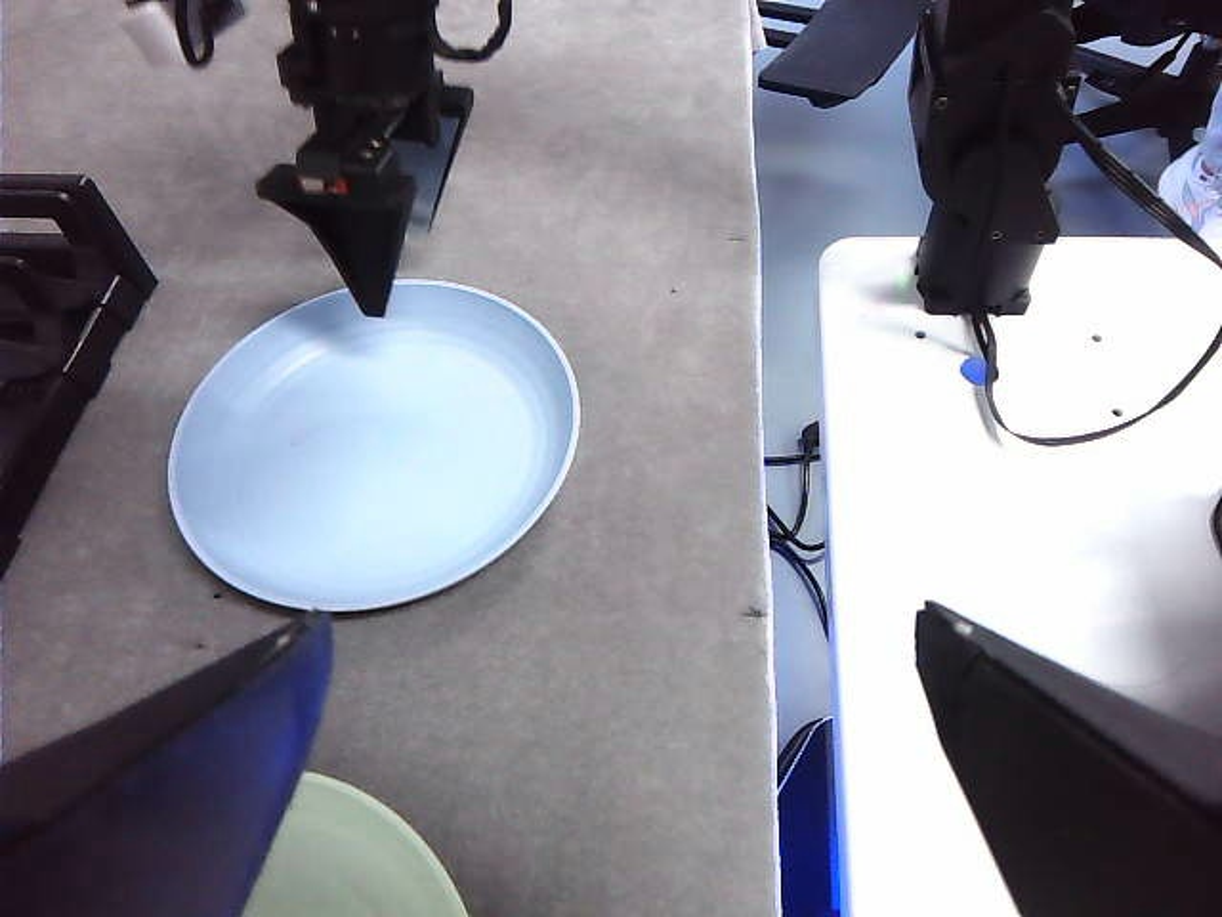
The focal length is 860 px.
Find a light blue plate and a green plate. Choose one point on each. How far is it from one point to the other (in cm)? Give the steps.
Light blue plate: pixel (363, 459), depth: about 45.0 cm
Green plate: pixel (346, 858), depth: about 33.3 cm
Offset in the image plane: about 15.5 cm
Depth offset = 45.0 - 33.3 = 11.7 cm
Distance = sqrt(offset in the image plane^2 + depth offset^2) = sqrt(15.5^2 + 11.7^2) = 19.4 cm
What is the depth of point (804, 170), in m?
1.754
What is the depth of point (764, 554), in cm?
41.1
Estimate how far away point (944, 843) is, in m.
0.345
